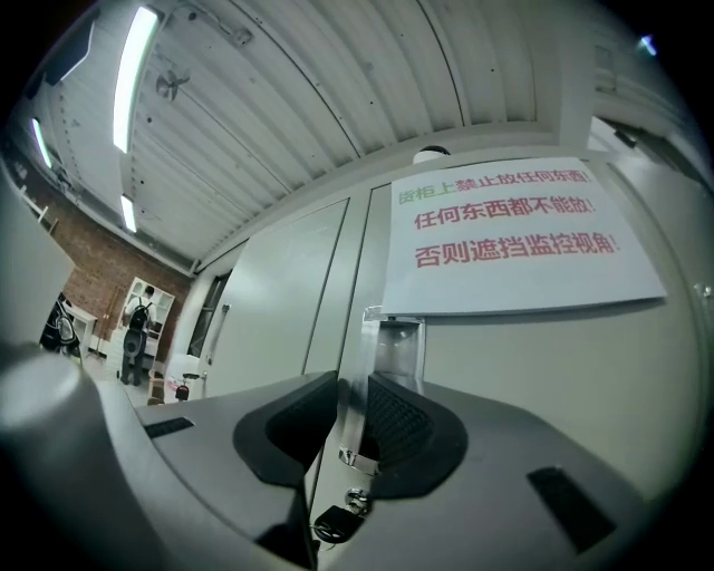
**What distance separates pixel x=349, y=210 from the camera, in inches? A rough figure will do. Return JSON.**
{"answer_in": 7}

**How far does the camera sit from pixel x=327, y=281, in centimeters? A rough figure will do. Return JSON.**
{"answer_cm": 14}

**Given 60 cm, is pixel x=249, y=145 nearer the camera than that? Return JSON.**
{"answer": false}

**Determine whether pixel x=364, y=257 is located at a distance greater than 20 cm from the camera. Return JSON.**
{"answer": false}

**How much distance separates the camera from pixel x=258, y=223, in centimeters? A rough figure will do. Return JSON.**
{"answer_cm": 160}

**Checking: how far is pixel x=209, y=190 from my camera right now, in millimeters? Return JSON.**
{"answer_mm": 1382}

